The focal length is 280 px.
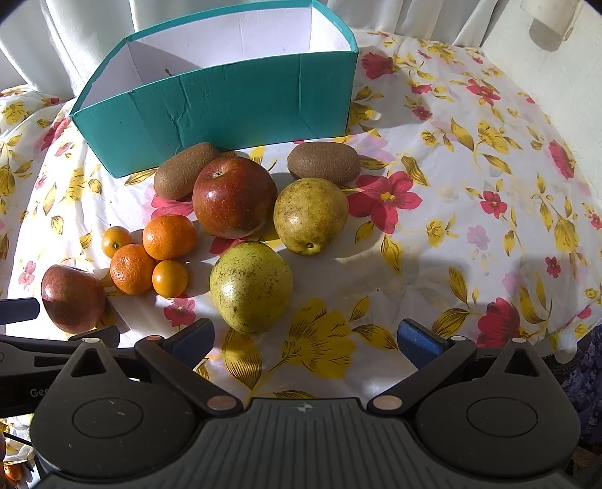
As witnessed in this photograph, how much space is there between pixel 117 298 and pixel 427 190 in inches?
12.61

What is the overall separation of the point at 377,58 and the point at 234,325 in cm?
44.7

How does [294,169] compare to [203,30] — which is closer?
[294,169]

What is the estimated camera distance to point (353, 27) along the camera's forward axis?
1.343 feet

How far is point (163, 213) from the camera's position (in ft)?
0.82

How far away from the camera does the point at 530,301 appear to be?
0.22 metres

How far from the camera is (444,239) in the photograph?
9.64 inches

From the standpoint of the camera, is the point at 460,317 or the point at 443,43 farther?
the point at 443,43

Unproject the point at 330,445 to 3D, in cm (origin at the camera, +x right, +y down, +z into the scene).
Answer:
(0.5, 3.6, 4.4)

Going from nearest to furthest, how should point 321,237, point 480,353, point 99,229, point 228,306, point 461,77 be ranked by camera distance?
point 480,353, point 228,306, point 321,237, point 99,229, point 461,77

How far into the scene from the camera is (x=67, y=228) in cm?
24.0

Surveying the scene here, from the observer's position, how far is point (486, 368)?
7.2 cm

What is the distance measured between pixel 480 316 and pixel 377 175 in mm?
171

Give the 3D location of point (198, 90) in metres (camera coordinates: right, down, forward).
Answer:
(-0.091, -0.139, 0.198)

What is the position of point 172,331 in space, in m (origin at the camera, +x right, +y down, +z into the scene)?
(-0.109, 0.064, 0.206)

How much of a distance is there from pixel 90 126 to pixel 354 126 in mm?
288

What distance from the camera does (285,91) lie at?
22.1cm

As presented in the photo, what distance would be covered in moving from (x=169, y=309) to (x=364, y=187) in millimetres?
211

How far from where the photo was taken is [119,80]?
0.26 meters

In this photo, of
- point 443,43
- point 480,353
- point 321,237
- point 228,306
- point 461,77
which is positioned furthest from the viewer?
point 443,43

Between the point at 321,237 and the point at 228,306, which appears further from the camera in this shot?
the point at 321,237

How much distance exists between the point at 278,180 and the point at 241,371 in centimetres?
17.6

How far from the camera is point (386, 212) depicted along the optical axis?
253 millimetres
